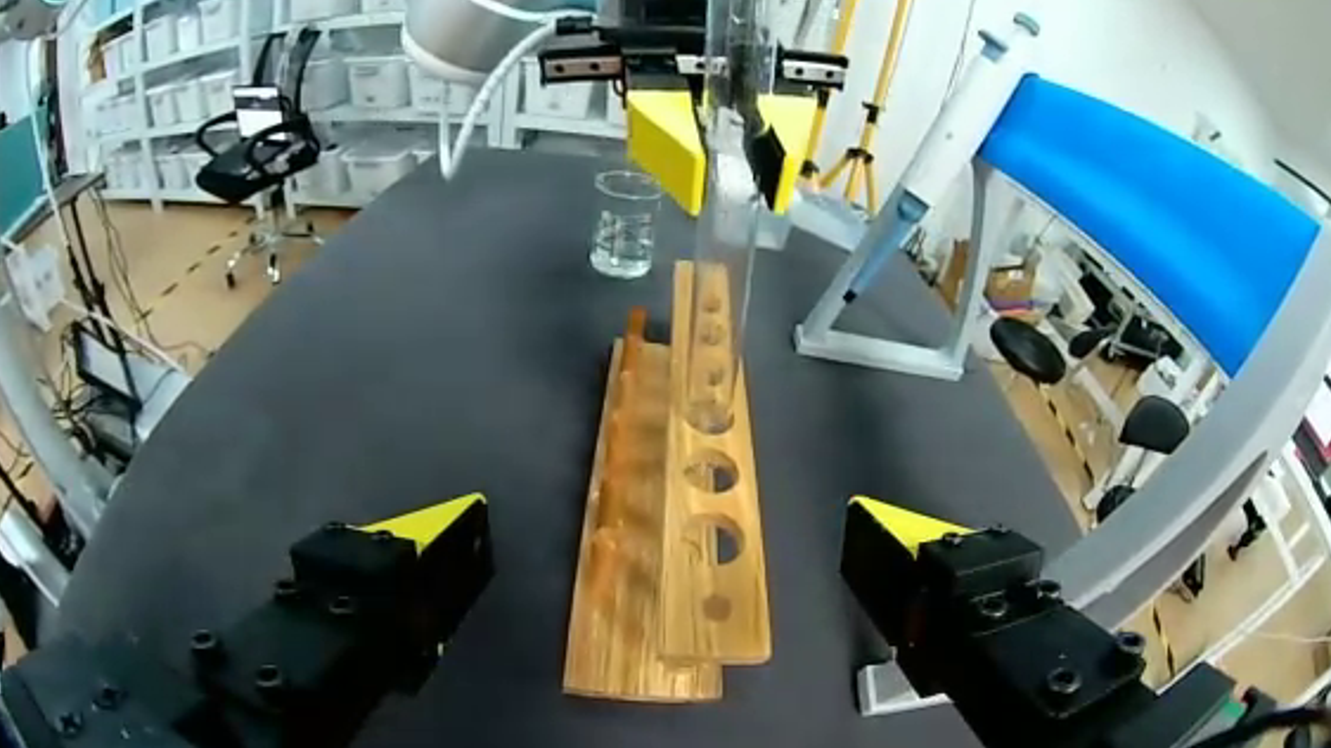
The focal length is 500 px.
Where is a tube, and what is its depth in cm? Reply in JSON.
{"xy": [742, 53], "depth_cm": 11.8}
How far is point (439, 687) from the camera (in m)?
0.159
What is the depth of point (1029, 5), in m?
1.703
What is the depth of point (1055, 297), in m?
2.125
